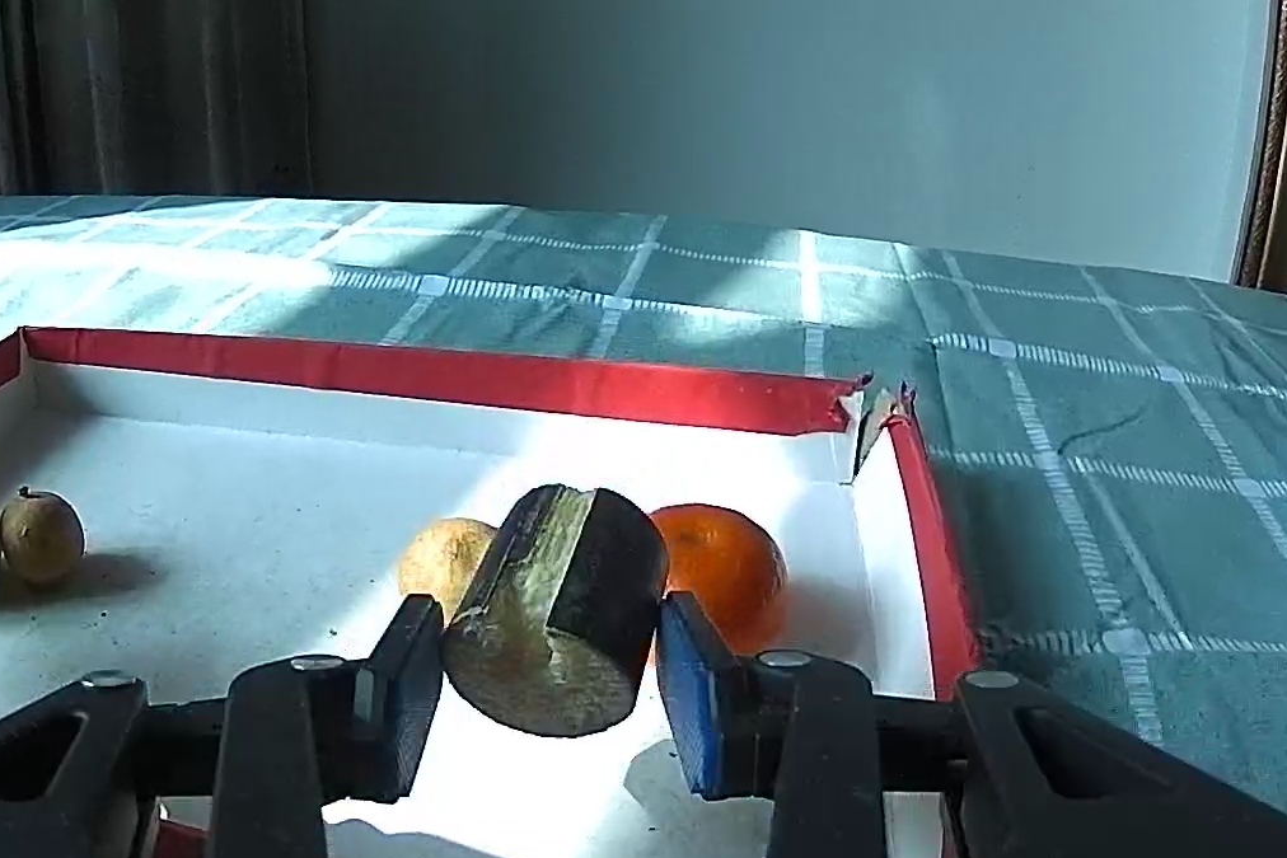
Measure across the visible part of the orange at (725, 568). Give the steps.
True size ≈ 4.1 cm
Edges: (660, 508), (784, 623)
Size in the image = √((784 − 660)² + (623 − 508)²) = 169 px
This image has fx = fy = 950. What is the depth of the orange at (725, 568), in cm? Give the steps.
Distance from the camera = focal length × true size ÷ size in the image = 950 × 4.1 ÷ 169 = 23.0 cm
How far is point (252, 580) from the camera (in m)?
0.25
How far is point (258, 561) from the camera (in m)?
0.26
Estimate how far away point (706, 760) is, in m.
0.10
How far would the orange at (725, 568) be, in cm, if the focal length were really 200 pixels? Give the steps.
Distance from the camera = focal length × true size ÷ size in the image = 200 × 4.1 ÷ 169 = 4.9 cm
